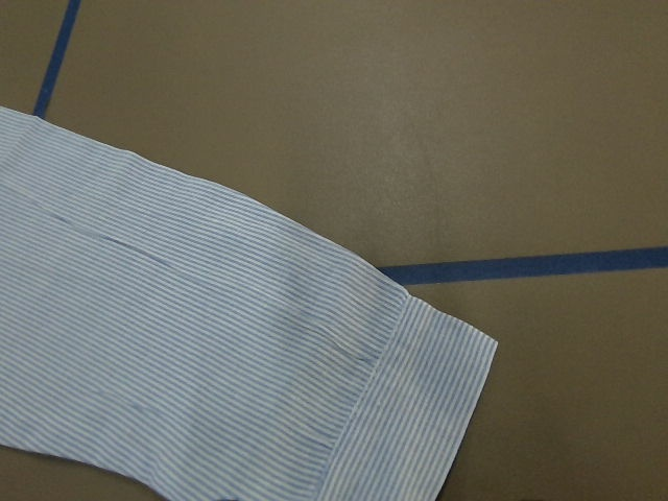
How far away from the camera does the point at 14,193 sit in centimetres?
27.9

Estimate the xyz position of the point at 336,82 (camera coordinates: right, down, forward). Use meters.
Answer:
(0.001, -0.097, 0.282)

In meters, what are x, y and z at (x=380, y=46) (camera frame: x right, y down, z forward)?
(0.027, -0.121, 0.289)

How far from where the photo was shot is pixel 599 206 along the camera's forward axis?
22.9cm

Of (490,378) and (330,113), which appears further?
(330,113)

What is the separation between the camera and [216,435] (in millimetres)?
206

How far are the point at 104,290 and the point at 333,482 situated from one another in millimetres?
147

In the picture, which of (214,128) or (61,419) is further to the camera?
(214,128)

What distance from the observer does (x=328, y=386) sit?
208 mm

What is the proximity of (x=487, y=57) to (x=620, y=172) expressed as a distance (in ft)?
0.319

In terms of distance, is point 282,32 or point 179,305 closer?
point 179,305

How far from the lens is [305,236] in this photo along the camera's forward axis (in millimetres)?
242

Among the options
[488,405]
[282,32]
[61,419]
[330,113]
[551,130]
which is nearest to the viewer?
[488,405]

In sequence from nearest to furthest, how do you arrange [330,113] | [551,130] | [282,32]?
[551,130]
[330,113]
[282,32]

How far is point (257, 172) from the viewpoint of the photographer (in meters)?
0.264

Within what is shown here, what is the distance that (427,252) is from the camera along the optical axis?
0.758ft

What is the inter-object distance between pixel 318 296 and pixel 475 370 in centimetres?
7.6

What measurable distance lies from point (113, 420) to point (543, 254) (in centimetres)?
21.0

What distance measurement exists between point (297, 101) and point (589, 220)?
6.57 inches

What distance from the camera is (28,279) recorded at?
0.834ft

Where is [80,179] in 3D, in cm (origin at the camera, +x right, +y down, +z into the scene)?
(-14.7, -4.0, 27.8)

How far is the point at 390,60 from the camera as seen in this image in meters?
0.283

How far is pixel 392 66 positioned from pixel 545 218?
0.409ft
